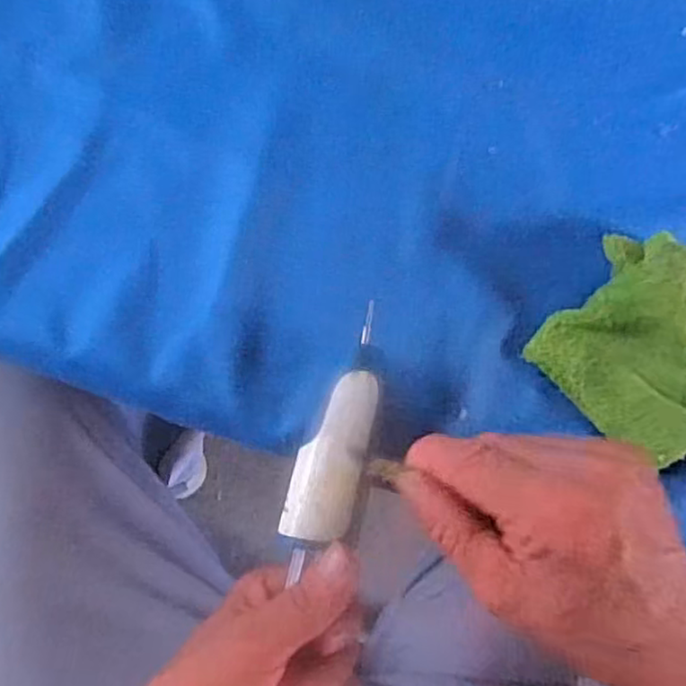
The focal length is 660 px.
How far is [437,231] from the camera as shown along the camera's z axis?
36.5cm

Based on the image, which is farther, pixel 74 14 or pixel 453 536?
pixel 74 14

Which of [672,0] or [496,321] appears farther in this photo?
[672,0]

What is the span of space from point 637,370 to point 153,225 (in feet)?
0.833

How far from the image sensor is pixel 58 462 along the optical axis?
1.426 ft

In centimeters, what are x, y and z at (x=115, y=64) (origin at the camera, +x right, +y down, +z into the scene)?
(-13.2, -16.1, 35.8)

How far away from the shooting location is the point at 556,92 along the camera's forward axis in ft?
1.304

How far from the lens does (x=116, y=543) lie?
0.421m

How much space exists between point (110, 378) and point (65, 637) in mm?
185

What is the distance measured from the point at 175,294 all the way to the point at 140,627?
0.720 ft

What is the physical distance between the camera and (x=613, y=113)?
40.2 centimetres

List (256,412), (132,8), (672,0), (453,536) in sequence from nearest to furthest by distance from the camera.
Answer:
(453,536) < (256,412) < (132,8) < (672,0)

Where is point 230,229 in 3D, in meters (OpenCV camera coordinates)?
(-0.062, -0.061, 0.345)

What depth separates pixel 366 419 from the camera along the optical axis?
0.315 meters

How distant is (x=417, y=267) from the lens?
356mm

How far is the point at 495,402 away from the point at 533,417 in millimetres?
20

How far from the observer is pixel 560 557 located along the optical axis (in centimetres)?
25.7

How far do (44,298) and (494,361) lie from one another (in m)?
0.234

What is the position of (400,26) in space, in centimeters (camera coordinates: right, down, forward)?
(3.0, -18.4, 38.6)

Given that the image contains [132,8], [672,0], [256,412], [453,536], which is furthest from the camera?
[672,0]

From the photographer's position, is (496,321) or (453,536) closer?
(453,536)

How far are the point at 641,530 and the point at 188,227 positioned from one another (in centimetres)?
24.1

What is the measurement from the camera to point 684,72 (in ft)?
1.353
